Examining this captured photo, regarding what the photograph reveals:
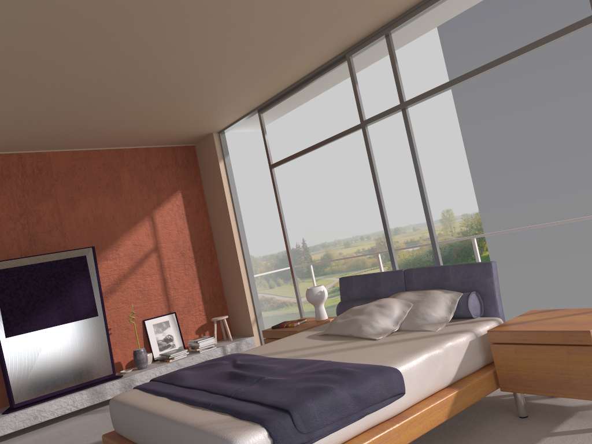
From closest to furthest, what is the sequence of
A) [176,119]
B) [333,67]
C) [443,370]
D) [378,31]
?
[443,370] < [378,31] < [333,67] < [176,119]

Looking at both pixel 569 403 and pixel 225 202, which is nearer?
pixel 569 403

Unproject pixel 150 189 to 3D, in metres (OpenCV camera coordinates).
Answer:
(-2.02, -0.45, 7.10)

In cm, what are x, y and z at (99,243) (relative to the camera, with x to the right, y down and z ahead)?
(-252, 27, 658)

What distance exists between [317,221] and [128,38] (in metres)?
20.3

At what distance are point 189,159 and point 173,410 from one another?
16.8 feet

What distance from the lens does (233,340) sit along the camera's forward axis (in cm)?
702

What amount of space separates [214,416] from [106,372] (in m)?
3.81

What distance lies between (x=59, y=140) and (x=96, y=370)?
273 centimetres

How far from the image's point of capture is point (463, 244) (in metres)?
23.7

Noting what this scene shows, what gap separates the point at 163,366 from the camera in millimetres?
6213

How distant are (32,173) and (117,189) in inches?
40.8

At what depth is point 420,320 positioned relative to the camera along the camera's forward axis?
369 centimetres

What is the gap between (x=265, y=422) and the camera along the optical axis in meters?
2.33

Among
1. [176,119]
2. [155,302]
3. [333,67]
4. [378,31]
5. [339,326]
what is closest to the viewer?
[339,326]

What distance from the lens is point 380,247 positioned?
2384 cm

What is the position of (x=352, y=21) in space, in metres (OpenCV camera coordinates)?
(0.50, -1.75, 4.48)

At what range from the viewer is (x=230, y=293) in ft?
24.2

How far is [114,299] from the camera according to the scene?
6568mm

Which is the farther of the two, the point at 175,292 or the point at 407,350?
the point at 175,292

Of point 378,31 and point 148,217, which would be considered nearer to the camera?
point 378,31

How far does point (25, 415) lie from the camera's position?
17.3 ft

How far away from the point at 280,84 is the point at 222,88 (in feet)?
2.22
